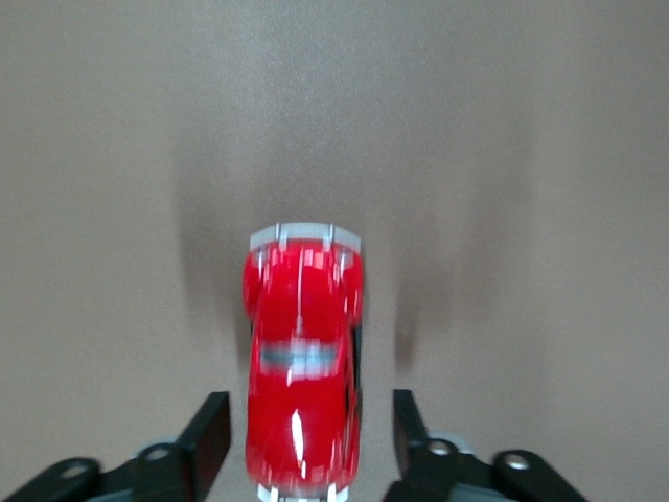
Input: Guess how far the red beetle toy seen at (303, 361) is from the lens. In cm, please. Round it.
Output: Looking through the camera, the red beetle toy seen at (303, 361) is about 13 cm away.
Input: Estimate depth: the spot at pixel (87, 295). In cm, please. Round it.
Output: The spot at pixel (87, 295) is at a depth of 17 cm.
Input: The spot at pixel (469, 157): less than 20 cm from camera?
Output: yes
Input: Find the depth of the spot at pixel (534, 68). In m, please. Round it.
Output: From the viewpoint of this photo, the spot at pixel (534, 68) is 0.16 m away.
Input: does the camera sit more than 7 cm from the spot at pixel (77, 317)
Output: yes
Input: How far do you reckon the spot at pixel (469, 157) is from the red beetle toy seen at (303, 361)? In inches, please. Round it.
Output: The 3D distance between the spot at pixel (469, 157) and the red beetle toy seen at (303, 361) comes to 4 in.
